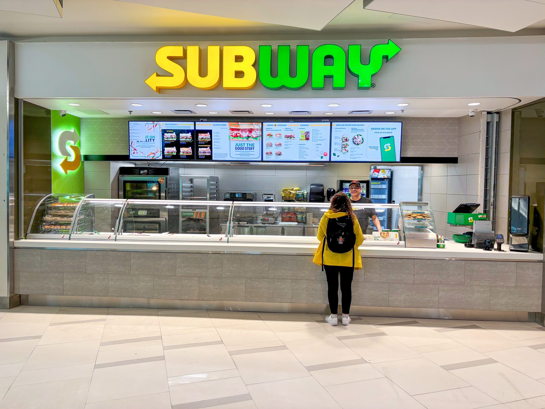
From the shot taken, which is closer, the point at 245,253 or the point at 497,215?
the point at 245,253

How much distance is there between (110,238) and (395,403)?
138 inches

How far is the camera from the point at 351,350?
3.49 meters

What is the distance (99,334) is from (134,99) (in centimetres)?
259

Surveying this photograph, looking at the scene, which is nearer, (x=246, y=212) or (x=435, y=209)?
(x=246, y=212)

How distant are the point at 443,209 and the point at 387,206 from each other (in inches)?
95.8

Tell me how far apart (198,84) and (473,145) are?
4061 mm

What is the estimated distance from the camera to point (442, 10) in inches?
128

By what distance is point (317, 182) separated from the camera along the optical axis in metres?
6.92

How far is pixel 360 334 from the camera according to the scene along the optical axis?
12.8 feet

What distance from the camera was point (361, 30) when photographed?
4.24 metres

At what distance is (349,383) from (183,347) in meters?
1.50

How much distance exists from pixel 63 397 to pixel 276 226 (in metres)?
2.67

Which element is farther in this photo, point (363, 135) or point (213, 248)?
point (363, 135)

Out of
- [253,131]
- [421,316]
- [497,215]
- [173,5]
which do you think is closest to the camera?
[173,5]

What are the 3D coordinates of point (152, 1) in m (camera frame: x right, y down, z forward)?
(-0.98, -1.66, 3.19)

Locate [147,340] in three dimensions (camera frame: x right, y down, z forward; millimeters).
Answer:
(-1169, 1277, 3660)

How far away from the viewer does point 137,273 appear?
4520 mm

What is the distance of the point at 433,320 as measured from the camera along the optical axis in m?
4.35

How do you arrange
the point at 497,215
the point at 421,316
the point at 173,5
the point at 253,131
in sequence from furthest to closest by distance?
the point at 253,131 → the point at 497,215 → the point at 421,316 → the point at 173,5

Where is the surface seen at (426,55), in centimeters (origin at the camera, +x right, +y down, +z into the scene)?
(166, -160, 419)

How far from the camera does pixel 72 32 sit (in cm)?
443

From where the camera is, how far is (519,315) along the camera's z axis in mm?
4371
